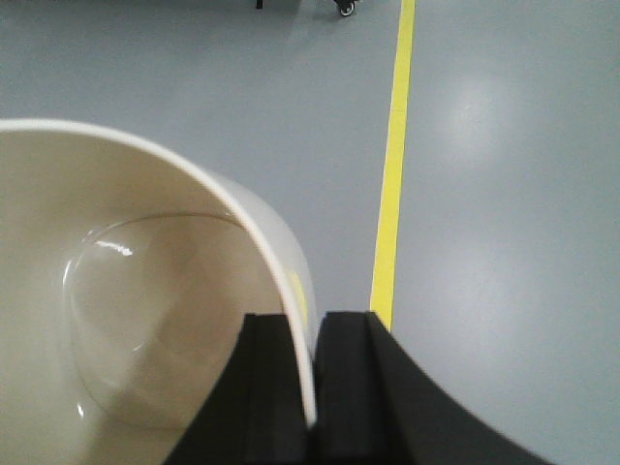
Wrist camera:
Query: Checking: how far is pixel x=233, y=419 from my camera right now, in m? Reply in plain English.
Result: The range from the camera to pixel x=233, y=419 is 0.080 metres.
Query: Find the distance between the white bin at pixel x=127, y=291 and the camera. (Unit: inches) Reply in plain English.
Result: In this image, the depth of the white bin at pixel x=127, y=291 is roughly 7.9 inches.
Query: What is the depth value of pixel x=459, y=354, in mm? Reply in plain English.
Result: Looking through the camera, pixel x=459, y=354 is about 1206 millimetres away.
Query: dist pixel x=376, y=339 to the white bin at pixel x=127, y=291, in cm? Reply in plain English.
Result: The distance from pixel x=376, y=339 to the white bin at pixel x=127, y=291 is 13.4 centimetres.
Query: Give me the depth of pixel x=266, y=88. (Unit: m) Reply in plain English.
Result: Seen from the camera, pixel x=266, y=88 lies at a depth of 1.675 metres.
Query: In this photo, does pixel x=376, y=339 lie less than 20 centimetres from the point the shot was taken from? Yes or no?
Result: yes
